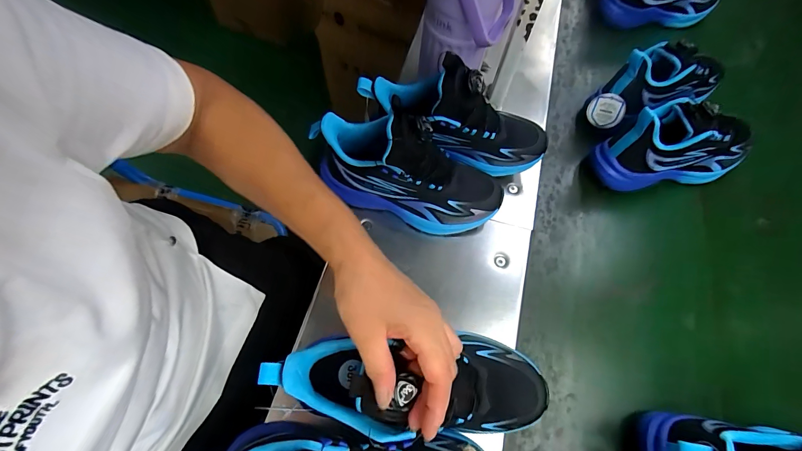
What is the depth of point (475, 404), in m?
0.272
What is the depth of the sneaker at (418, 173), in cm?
40.7
